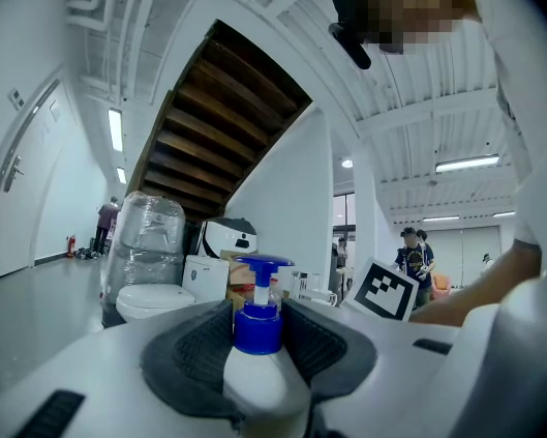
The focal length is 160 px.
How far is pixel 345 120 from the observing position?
1586mm

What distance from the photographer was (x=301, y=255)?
1.329 m

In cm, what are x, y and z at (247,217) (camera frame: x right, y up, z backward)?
(-33.3, 1.5, -198.7)

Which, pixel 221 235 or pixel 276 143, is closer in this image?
pixel 221 235

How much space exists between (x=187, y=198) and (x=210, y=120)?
1.155 m

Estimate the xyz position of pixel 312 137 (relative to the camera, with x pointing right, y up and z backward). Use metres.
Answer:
(0.441, 0.894, -1.597)

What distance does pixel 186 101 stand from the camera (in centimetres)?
119.9

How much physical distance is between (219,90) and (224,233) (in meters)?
1.411

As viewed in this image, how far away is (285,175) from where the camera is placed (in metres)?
1.717

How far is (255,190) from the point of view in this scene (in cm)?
203.2

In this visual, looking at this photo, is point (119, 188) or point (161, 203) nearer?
point (161, 203)

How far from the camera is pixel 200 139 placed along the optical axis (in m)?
1.551

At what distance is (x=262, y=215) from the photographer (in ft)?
5.920

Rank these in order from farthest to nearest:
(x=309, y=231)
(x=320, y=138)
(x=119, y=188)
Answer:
(x=119, y=188) → (x=320, y=138) → (x=309, y=231)

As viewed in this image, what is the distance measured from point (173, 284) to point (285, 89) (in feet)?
7.141

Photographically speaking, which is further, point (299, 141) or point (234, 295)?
point (299, 141)

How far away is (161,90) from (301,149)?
176.8 cm

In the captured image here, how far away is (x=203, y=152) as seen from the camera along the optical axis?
5.437 feet

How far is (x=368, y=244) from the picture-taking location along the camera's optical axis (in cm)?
170.5

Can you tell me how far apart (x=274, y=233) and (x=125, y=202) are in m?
1.370

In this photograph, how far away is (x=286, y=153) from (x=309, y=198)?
0.715 metres

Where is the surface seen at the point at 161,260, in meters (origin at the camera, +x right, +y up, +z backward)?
(-0.832, -0.310, -0.972)

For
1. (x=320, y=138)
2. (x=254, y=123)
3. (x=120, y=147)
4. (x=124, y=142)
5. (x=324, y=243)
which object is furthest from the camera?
(x=124, y=142)
